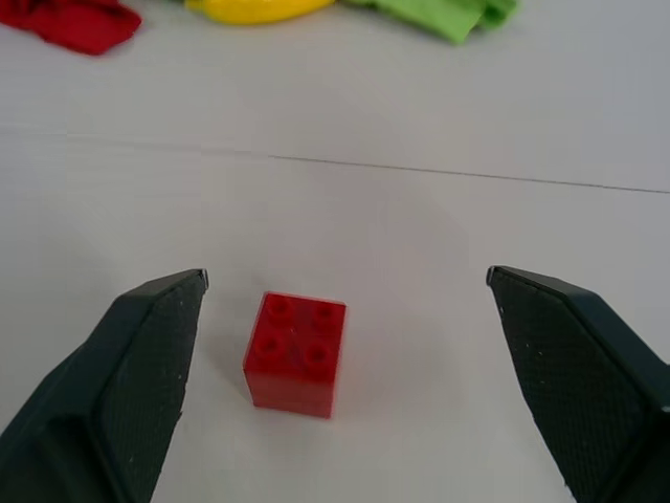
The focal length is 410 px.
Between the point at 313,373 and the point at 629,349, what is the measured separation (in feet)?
0.282

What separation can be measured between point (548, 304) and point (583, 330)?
1.0 cm

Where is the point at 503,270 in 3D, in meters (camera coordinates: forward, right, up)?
(0.097, 0.041, -0.005)

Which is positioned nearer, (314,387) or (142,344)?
(142,344)

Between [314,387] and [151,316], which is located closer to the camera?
[151,316]

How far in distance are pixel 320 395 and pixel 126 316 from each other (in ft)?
0.260

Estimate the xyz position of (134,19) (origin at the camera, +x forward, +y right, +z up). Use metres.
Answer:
(0.326, -0.156, 0.183)

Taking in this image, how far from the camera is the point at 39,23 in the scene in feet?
1.022

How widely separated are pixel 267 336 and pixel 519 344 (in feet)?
0.252

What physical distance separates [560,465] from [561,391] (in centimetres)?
1.4

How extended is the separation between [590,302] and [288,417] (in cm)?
10.9

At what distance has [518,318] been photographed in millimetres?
88

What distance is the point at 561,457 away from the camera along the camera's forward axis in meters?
0.073

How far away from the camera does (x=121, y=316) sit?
69 millimetres

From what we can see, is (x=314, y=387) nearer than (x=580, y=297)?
No

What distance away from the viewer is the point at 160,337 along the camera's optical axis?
0.248 ft

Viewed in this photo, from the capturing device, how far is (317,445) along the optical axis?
14.1 cm

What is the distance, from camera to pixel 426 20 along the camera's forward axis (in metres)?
0.344

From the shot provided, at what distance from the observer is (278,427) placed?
145 millimetres

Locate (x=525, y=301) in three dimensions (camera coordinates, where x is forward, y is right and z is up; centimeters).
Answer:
(8.6, 4.0, -1.1)

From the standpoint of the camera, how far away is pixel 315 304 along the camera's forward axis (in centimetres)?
14.3
